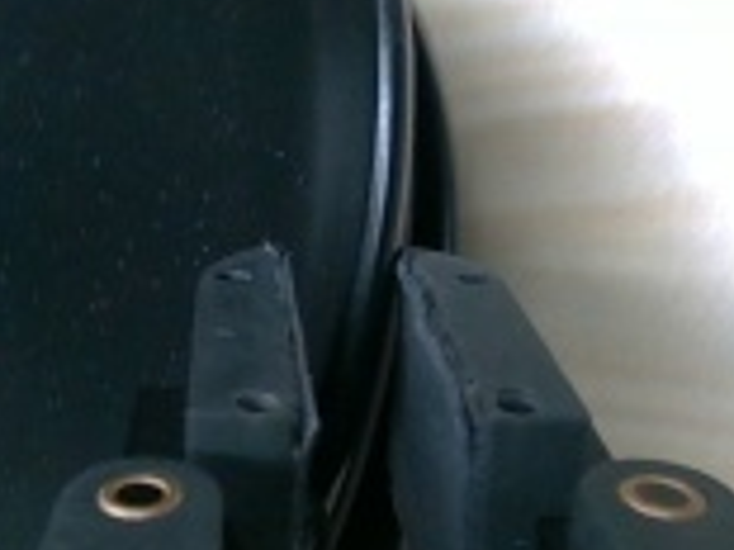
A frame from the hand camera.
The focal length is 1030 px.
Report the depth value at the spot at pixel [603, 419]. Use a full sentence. The estimated depth of the spot at pixel [603, 419] from the camera is 14.4 centimetres.
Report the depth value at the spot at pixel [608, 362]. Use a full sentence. The estimated depth of the spot at pixel [608, 362] from the camera is 14.7 centimetres.
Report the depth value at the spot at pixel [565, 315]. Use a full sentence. The estimated depth of the spot at pixel [565, 315] from the camera is 15.3 centimetres.
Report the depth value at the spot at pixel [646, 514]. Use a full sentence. The estimated depth of the spot at pixel [646, 514] from the camera is 7.0 centimetres.
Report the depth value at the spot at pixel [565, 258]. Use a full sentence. The estimated depth of the spot at pixel [565, 258] from the camera is 15.6 centimetres.
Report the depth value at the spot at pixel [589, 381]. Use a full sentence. The estimated depth of the spot at pixel [589, 381] from the camera is 14.7 centimetres.
